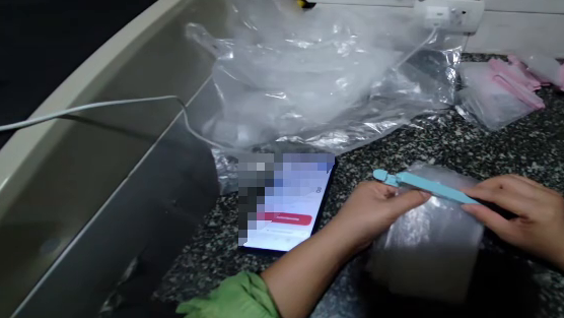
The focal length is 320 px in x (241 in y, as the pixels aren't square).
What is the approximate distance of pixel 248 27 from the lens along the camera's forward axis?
1.524 feet

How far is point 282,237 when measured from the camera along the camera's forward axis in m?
0.36

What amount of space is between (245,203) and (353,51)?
1.076ft

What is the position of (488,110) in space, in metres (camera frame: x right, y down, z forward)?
(0.307, -0.094, 0.417)

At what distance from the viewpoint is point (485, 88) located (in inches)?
17.48

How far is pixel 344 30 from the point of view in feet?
1.83

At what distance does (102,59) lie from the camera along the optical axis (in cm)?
33.2

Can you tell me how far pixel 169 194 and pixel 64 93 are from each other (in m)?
0.19

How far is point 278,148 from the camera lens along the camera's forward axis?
0.46m

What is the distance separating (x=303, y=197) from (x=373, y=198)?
10.5 centimetres

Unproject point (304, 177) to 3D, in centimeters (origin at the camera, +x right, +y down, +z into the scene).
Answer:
(3.2, 3.2, 43.9)

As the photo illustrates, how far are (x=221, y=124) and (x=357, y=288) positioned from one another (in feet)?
1.10

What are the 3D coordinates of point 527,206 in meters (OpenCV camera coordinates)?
(0.209, 0.057, 0.240)

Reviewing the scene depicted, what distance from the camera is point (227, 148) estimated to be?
1.588ft

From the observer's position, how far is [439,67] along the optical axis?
423 mm

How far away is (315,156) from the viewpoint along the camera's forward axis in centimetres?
43.1

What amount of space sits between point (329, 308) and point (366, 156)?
22.4 centimetres
